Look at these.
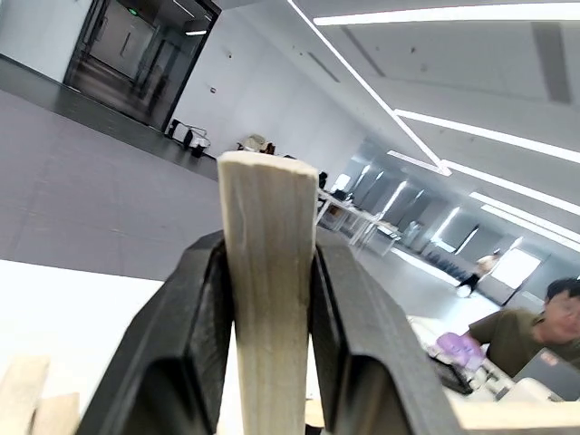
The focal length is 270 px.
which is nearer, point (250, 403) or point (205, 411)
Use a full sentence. Of point (250, 403) and point (205, 411), the camera is closer to point (205, 411).
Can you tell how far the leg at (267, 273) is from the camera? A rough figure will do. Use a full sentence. The photo places the leg at (267, 273) at a depth of 8 cm.
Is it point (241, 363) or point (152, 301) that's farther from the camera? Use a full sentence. Of point (241, 363) and point (152, 301), the one farther from the camera is point (241, 363).
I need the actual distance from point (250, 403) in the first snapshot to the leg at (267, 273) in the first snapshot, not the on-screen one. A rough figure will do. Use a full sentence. Going straight from point (250, 403) in the first snapshot to the leg at (267, 273) in the first snapshot covers 5 cm.
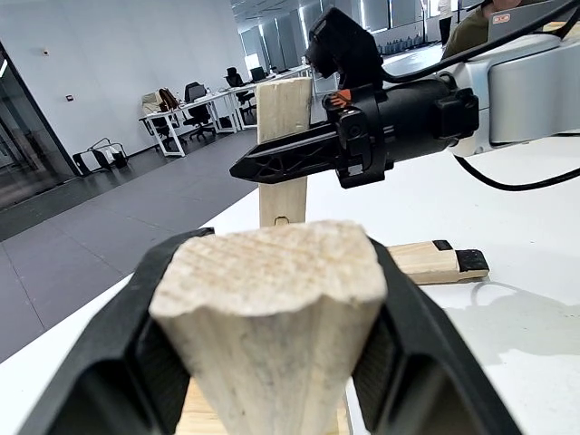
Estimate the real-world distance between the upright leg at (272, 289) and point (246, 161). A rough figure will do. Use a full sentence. Taking depth into account, the upright leg at (272, 289) and point (246, 161) are 15 cm apart.
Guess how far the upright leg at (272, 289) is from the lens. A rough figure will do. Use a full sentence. The distance from the camera to the upright leg at (272, 289) comes out to 6 cm.
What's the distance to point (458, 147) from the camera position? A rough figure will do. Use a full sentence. The camera depth at point (458, 147) is 19 cm.
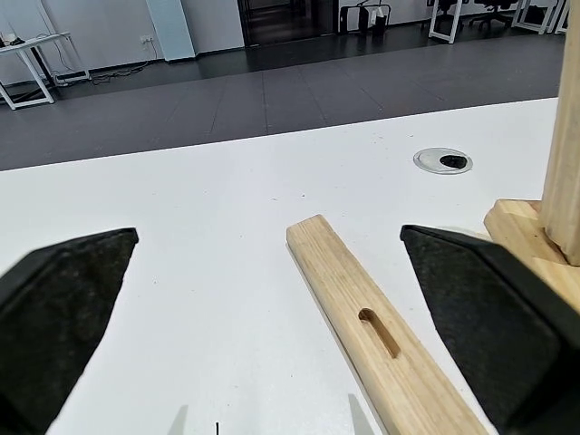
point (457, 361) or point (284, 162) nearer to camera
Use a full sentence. Checking point (457, 361) against point (284, 162), the one with less depth is point (457, 361).
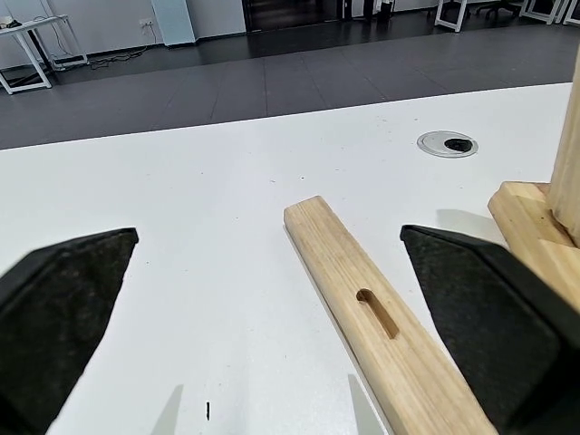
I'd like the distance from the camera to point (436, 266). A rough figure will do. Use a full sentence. In this image, the depth of point (436, 266) is roughly 8 cm.
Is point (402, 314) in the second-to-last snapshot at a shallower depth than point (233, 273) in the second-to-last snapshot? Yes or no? yes
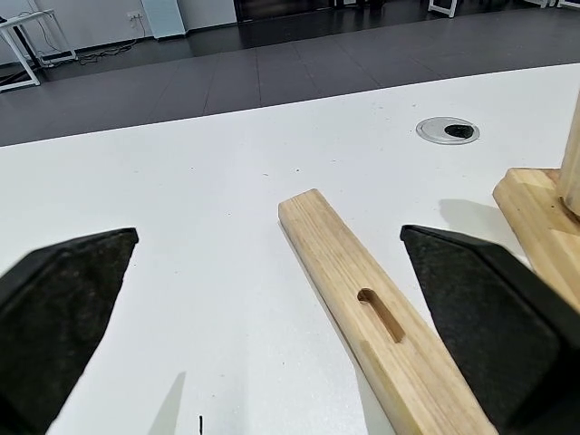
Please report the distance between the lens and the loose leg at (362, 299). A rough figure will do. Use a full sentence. The loose leg at (362, 299) appears at a camera distance of 16 cm.
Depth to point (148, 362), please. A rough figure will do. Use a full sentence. The camera depth at point (148, 362) is 17 cm.
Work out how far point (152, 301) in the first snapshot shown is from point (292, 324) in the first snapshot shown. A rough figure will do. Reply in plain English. Straight-line distance, point (152, 301) in the first snapshot shown to point (292, 324) in the first snapshot shown: 4 cm.
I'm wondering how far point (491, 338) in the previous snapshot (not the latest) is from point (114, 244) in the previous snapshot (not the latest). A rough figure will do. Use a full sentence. The straight-line distance between point (114, 244) in the previous snapshot (not the latest) and point (491, 338) in the previous snapshot (not the latest) is 10 cm.
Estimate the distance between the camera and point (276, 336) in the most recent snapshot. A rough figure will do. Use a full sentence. Seen from the camera, point (276, 336) in the most recent snapshot lies at a depth of 17 cm.
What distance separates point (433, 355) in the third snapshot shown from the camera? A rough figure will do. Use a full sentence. In camera coordinates, point (433, 355) in the third snapshot shown has a depth of 17 cm.
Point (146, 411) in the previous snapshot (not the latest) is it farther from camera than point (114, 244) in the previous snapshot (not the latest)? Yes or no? yes
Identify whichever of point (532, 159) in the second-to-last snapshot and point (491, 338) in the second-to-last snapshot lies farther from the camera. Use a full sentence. Measured from the camera, the farther of point (532, 159) in the second-to-last snapshot and point (491, 338) in the second-to-last snapshot is point (532, 159) in the second-to-last snapshot.
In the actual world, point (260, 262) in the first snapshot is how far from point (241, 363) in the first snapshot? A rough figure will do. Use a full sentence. The Euclidean distance from point (260, 262) in the first snapshot to point (241, 363) in the first snapshot measures 4 cm.
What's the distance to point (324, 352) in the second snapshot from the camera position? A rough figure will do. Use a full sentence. The distance from the camera to point (324, 352) in the second snapshot is 6 cm.
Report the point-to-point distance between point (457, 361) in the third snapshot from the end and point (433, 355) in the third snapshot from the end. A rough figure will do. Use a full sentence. The 3D distance between point (457, 361) in the third snapshot from the end and point (433, 355) in the third snapshot from the end comes to 12 cm.
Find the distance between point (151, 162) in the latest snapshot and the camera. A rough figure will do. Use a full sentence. The estimated depth of point (151, 162) in the latest snapshot from the camera is 35 cm.
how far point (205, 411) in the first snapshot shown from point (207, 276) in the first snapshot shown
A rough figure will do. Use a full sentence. The 3D distance between point (205, 411) in the first snapshot shown and point (207, 276) in the first snapshot shown comes to 3 cm.
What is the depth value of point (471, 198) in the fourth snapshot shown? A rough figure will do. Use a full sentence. The photo places point (471, 198) in the fourth snapshot shown at a depth of 26 cm.
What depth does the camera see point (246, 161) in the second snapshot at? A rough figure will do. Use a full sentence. Point (246, 161) in the second snapshot is at a depth of 19 cm.
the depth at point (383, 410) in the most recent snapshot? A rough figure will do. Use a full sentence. The distance from the camera to point (383, 410) in the most recent snapshot comes out to 13 cm.
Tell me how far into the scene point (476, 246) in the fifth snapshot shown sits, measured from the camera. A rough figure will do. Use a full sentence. From where the picture was taken, point (476, 246) in the fifth snapshot shown is about 7 cm away.
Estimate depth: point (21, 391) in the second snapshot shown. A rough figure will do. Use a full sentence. The camera depth at point (21, 391) in the second snapshot shown is 30 cm.
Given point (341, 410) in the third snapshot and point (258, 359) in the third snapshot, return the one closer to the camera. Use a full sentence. Checking point (341, 410) in the third snapshot against point (258, 359) in the third snapshot, the one with less depth is point (341, 410) in the third snapshot.
